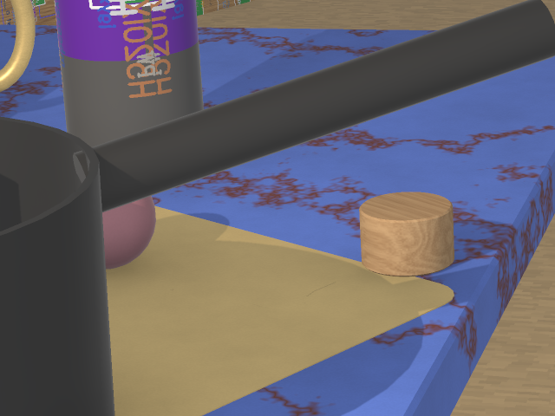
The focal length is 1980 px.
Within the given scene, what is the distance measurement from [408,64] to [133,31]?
25.3cm

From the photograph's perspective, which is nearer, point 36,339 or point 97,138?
point 36,339

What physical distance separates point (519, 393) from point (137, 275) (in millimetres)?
1968

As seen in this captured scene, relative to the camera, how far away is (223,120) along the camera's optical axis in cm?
66.3

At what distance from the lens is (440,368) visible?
2.346 feet

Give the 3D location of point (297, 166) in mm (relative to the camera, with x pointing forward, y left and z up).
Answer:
(949, -10, 20)

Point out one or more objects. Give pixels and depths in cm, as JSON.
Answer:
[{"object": "cylinder", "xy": [407, 234], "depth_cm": 79.0}]

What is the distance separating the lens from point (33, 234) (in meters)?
0.590

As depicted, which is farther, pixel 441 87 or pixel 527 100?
pixel 527 100

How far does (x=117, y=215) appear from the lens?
0.803 m

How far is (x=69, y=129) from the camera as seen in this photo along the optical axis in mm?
936

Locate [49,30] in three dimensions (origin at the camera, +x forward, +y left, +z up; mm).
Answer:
(1256, 144, 112)

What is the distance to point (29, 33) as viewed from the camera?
1023 mm

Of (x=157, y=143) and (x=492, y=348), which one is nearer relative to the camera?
(x=157, y=143)

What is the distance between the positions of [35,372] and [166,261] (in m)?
0.233

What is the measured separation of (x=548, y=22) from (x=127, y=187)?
15.8cm

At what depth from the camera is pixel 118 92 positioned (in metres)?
0.911

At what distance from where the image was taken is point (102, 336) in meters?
0.641
